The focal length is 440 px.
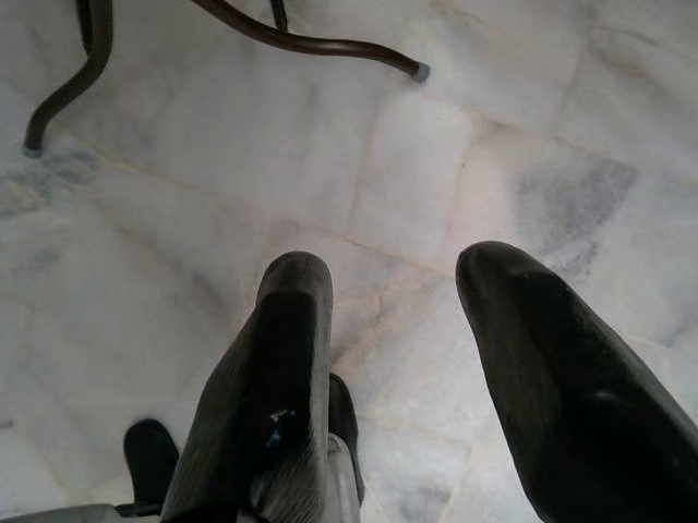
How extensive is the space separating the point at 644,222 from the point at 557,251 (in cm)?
14.0

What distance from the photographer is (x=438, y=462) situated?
2.059ft

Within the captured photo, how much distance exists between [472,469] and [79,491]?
0.573 metres

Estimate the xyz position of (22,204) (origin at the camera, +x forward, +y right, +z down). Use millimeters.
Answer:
(691, -520, -84)

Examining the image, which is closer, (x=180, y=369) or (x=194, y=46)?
(x=180, y=369)

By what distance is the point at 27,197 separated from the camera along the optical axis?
69.2 cm

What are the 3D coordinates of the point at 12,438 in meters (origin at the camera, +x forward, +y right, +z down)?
(0.649, -0.501, 0.269)

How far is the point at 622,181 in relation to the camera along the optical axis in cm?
67.1

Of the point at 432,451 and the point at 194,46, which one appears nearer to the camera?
the point at 432,451

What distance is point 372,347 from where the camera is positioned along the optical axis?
648 mm

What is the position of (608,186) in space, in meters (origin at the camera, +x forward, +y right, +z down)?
(0.670, 0.396, -0.108)

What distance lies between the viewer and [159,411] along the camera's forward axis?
2.116 feet

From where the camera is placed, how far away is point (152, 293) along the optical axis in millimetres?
666

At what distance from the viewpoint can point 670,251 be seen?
65.7 centimetres

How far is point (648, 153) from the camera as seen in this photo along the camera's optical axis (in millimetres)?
675

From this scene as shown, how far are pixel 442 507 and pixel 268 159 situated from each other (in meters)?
0.574

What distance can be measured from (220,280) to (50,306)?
0.874ft

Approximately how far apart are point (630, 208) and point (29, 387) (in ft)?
3.114

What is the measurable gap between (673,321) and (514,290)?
0.733 metres

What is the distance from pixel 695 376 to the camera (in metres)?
0.639
